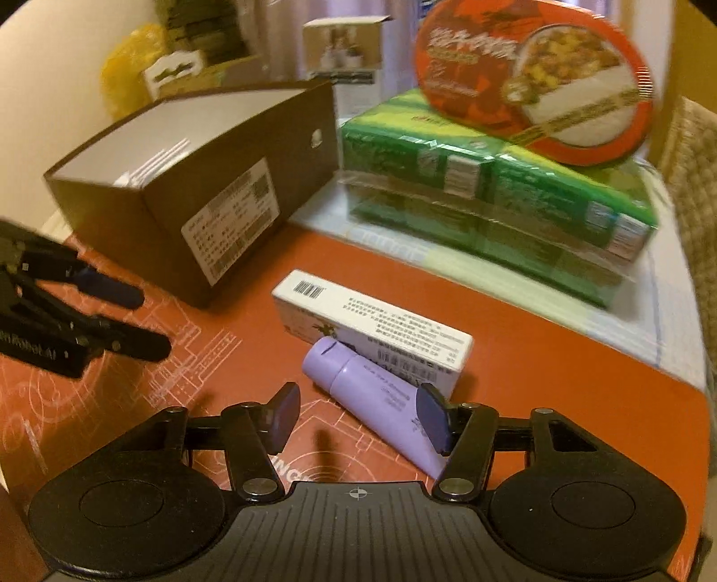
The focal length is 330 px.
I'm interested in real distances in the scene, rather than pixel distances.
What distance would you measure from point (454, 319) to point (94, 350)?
0.746 ft

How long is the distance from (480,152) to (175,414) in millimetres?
239

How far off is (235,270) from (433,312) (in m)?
0.172

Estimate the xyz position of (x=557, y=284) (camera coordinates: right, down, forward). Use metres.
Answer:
(0.164, -0.021, 0.242)

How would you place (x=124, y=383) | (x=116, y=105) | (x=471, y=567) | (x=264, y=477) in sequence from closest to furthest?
1. (x=471, y=567)
2. (x=264, y=477)
3. (x=124, y=383)
4. (x=116, y=105)

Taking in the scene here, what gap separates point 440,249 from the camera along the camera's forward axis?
0.925ft

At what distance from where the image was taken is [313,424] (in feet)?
0.628

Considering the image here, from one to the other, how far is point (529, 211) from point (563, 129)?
0.071 meters

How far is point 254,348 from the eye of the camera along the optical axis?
0.230 meters

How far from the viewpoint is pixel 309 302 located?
205 mm

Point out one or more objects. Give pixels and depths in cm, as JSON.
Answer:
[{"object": "white carton", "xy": [372, 331], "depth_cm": 18.8}, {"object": "purple tube", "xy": [381, 403], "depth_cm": 17.5}]

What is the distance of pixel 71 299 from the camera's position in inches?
10.84

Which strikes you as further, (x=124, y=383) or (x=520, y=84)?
(x=124, y=383)

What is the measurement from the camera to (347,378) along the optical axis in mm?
183

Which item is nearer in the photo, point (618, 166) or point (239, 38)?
point (618, 166)

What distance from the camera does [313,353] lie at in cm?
19.2

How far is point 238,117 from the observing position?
0.386m

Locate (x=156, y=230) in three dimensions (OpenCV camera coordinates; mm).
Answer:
(-136, -54, 194)
